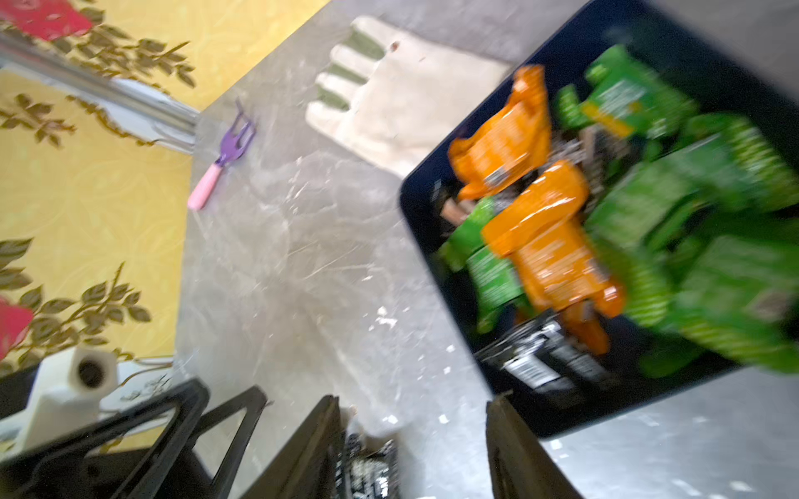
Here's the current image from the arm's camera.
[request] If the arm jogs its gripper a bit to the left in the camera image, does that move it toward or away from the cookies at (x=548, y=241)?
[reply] Away from.
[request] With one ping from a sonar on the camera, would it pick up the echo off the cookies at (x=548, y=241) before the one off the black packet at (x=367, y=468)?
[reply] Yes.
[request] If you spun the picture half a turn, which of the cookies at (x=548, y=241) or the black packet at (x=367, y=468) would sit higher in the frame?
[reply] The black packet.
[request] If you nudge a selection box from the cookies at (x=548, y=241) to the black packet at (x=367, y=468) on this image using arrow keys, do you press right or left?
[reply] Left.
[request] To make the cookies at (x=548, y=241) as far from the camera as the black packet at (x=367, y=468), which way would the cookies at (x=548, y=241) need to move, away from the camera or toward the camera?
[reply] Away from the camera.
